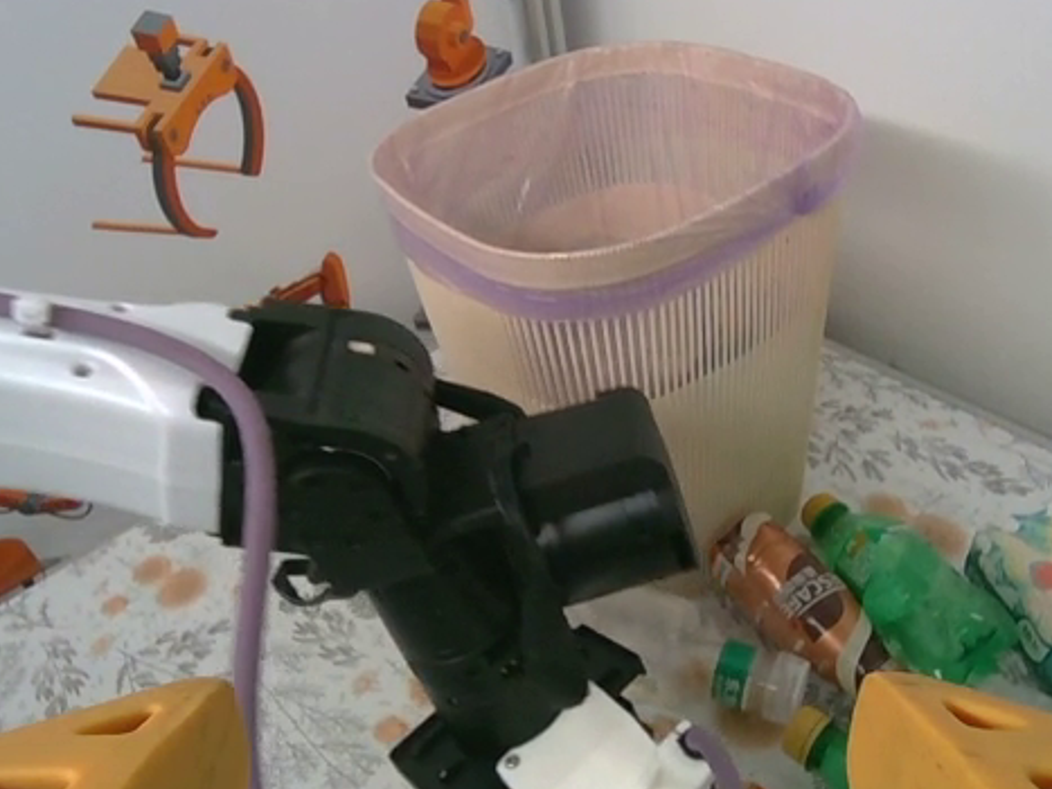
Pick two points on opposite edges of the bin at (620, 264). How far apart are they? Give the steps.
True size ≈ 25.3 cm
Edge pixels: (400, 244), (824, 315)
Size in the image = √((824 − 400)² + (315 − 244)²) = 430 px
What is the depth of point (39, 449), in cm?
26.2
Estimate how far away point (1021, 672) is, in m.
0.52
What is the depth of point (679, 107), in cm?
61.9
